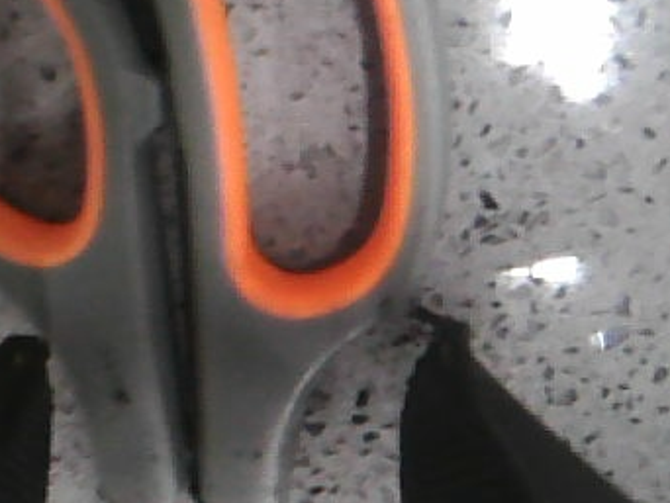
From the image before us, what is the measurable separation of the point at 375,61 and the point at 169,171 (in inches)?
1.22

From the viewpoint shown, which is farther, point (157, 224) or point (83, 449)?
point (83, 449)

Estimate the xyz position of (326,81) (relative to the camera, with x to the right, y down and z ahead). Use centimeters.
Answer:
(-0.1, -2.2, 12.7)

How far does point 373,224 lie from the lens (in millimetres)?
132

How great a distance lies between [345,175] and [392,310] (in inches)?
0.81

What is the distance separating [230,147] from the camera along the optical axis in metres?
0.120

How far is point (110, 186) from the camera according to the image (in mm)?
121

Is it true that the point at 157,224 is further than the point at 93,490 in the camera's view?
No

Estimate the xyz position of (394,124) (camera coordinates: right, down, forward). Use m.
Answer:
(0.007, -0.016, 0.120)

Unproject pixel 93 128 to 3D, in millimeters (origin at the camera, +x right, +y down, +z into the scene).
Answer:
(-30, -15, 119)

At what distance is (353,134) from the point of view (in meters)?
0.130

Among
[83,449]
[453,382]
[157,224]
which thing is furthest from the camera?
[83,449]

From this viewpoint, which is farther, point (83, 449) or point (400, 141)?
point (83, 449)

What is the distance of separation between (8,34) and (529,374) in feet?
0.281

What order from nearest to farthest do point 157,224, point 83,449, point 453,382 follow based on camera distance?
point 453,382 < point 157,224 < point 83,449

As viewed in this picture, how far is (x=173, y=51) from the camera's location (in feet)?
0.380

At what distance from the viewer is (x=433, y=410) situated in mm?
108

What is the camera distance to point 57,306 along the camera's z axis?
0.127 meters

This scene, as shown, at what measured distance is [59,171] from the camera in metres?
0.131

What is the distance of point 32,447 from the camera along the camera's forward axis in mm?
103

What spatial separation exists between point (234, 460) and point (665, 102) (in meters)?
0.074
